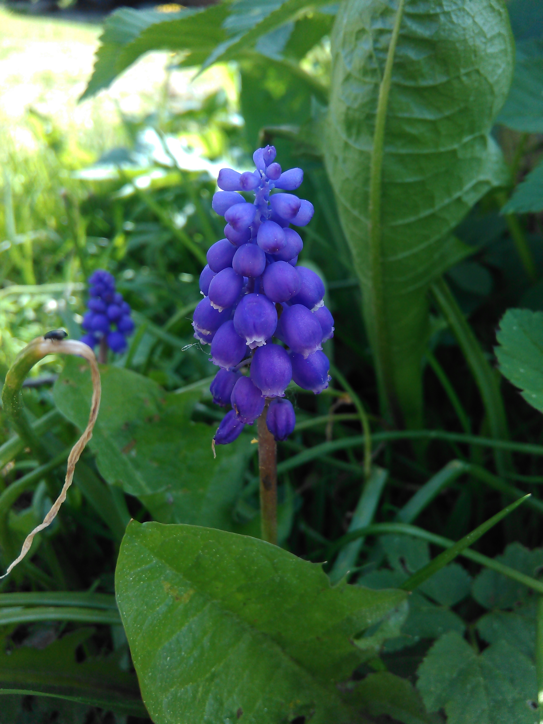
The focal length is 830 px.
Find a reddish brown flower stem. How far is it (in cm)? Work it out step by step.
Location: (267, 478)
Endpoints: (267, 400), (270, 542)
Span in pixels = √((270 - 267)² + (542 - 400)²) = 142 px
Real span ≈ 1.7 cm
Depth = focal length · real span / span in pixels = 830 · 1.7 / 142 = 9.9 cm
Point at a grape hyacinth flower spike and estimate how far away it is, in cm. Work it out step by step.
Location: (262, 310)
Endpoints: (259, 148), (265, 539)
Span in pixels = √((265 - 259)² + (539 - 148)²) = 391 px
Real span ≈ 4.3 cm
Depth = focal length · real span / span in pixels = 830 · 4.3 / 391 = 9.1 cm
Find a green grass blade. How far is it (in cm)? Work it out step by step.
Location: (457, 548)
Endpoints: (403, 589), (529, 494)
Span in pixels = √((529 - 403)² + (589 - 494)²) = 158 px
Real span ≈ 1.9 cm
Depth = focal length · real span / span in pixels = 830 · 1.9 / 158 = 10.0 cm
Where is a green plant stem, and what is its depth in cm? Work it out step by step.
Location: (477, 371)
Endpoints: (441, 279), (510, 469)
Span in pixels = √((510 - 441)² + (469 - 279)²) = 202 px
Real span ≈ 3.3 cm
Depth = focal length · real span / span in pixels = 830 · 3.3 / 202 = 13.6 cm
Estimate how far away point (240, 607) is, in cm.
9.4
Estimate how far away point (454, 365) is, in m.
0.16
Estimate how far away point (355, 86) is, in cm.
11.5
